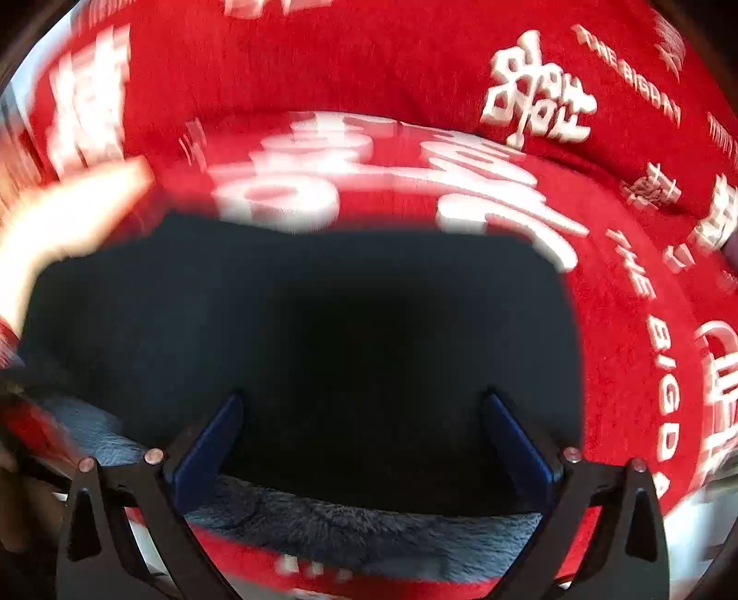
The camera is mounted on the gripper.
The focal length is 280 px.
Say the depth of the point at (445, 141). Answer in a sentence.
The estimated depth of the point at (445, 141) from the camera is 346 mm.
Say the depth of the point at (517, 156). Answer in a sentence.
The estimated depth of the point at (517, 156) from the camera is 338 mm.
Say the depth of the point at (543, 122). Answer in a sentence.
The estimated depth of the point at (543, 122) from the camera is 290 mm.
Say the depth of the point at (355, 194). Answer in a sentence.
The estimated depth of the point at (355, 194) from the camera is 253 mm.
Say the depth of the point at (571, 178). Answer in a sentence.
The estimated depth of the point at (571, 178) from the camera is 317 mm.
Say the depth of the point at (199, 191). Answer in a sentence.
The estimated depth of the point at (199, 191) from the camera is 287 mm.
